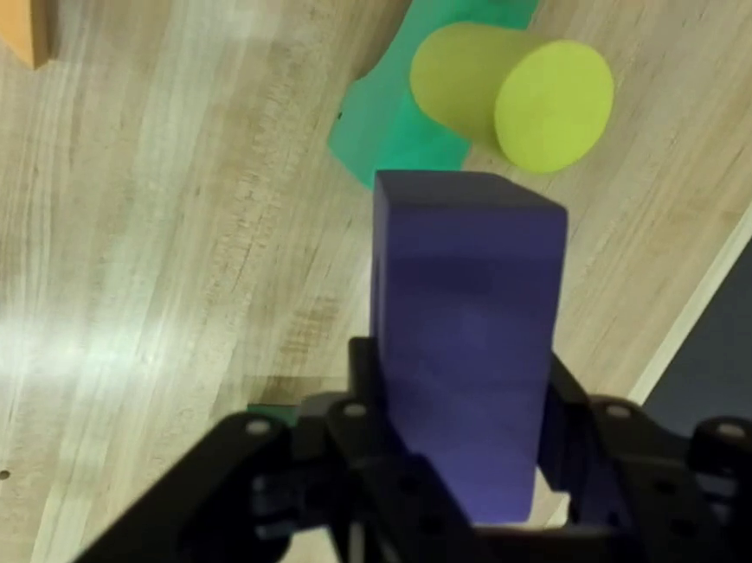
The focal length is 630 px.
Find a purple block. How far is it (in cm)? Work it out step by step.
Pixel: (468, 230)
Edge pixels: (378, 344), (550, 349)
Span in the image = sqrt((550 - 378)^2 + (349 - 344)^2) = 172 px
Real span: about 3.8 cm
Distance = focal length * real span / span in the image = 630 * 3.8 / 172 = 13.9 cm
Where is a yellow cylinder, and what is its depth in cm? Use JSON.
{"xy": [510, 85], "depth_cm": 17.8}
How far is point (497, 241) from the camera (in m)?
0.132
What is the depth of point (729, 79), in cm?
37.3
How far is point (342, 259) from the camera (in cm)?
36.8
